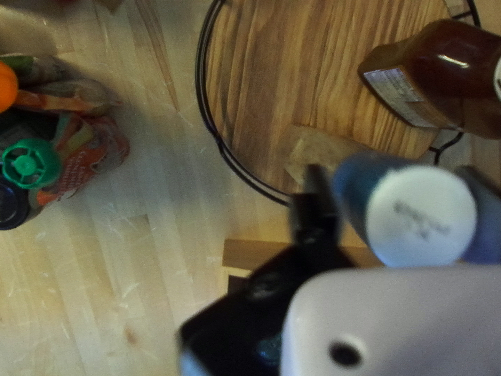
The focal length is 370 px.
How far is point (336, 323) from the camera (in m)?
0.079
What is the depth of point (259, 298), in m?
0.108
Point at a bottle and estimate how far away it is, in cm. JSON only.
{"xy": [465, 80], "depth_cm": 20.1}
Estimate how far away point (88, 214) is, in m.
0.377
